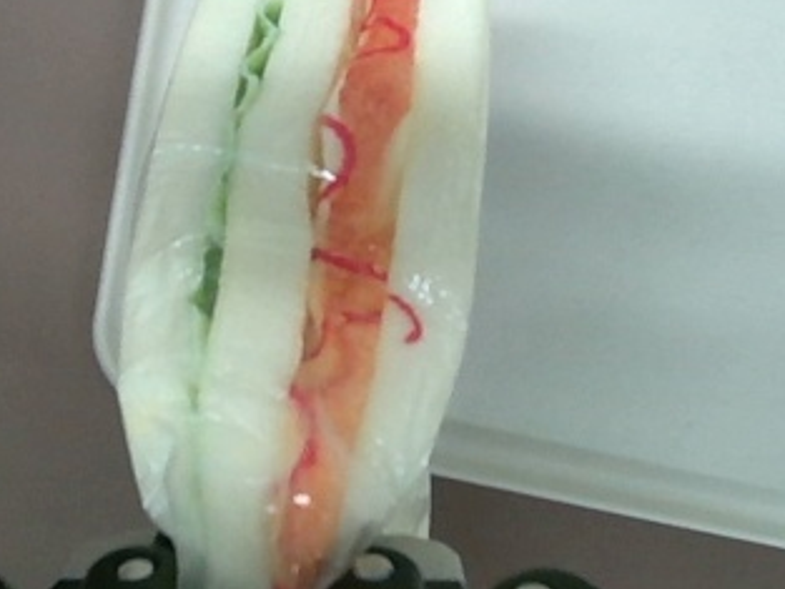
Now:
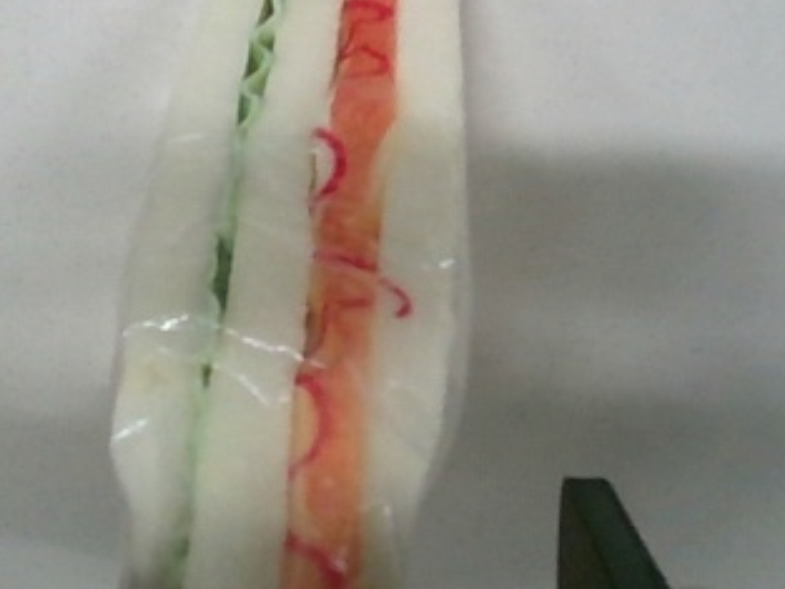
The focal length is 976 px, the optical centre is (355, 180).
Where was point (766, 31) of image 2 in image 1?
out of view
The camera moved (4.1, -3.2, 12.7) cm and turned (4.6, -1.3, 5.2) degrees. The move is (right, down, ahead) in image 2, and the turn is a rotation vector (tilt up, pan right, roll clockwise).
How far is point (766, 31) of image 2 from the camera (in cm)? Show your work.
In image 1: out of view, so can't triangulate
Depth by eye ~ 20.4 cm
